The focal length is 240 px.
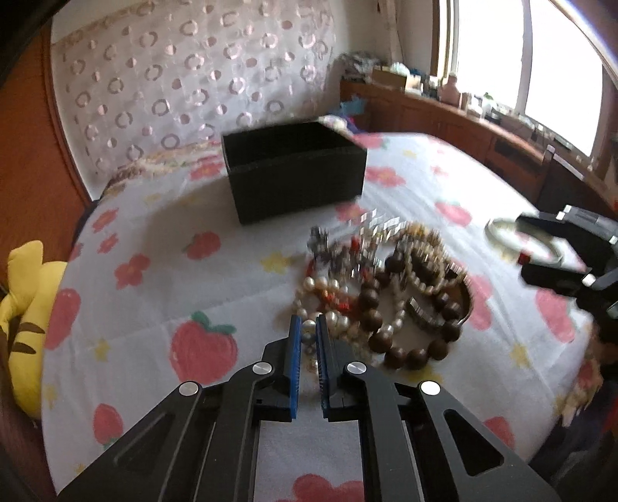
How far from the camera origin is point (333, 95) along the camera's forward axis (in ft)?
5.909

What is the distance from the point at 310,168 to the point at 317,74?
82.76 inches

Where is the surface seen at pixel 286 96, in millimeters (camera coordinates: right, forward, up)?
(-192, 1665, 1417)

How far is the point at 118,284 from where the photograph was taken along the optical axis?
167 mm

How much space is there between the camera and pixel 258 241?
0.198 m

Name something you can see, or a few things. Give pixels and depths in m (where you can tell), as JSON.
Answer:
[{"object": "open black box", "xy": [297, 170], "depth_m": 0.188}, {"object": "cluttered wooden sideboard", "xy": [463, 119], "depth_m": 0.962}, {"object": "dark wooden bead bracelet", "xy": [409, 316]}, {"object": "pearl strand", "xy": [309, 328]}, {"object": "yellow striped plush toy", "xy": [23, 309]}]

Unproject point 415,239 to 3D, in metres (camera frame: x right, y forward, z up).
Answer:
(0.090, 0.188, 0.019)

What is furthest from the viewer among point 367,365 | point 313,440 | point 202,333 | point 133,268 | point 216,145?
point 216,145

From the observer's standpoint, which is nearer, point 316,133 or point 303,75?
point 316,133

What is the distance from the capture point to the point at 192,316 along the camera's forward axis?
15.0cm

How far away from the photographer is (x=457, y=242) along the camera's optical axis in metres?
0.197

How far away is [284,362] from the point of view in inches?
3.29

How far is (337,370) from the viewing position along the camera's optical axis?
3.08 inches

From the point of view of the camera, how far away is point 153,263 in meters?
0.184

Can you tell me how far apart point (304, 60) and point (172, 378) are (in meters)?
2.229

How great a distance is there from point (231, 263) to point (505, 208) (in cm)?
35.4

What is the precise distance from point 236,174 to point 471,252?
219mm

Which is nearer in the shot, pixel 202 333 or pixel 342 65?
pixel 202 333
